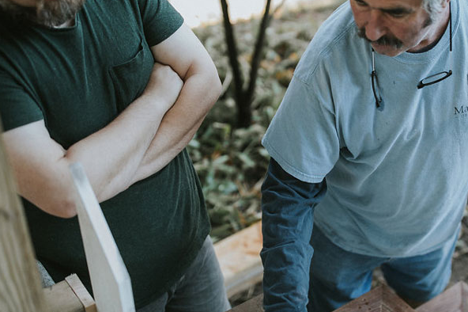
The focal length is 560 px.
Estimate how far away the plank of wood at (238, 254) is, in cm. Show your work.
Opposite edges: (258, 221), (229, 297)
Actual span ≈ 42.1 cm
Span in the image = √((258 − 229)² + (297 − 221)²) = 81 px
Depth = focal length × actual span / span in the image = 560 × 42.1 / 81 = 291.1 cm
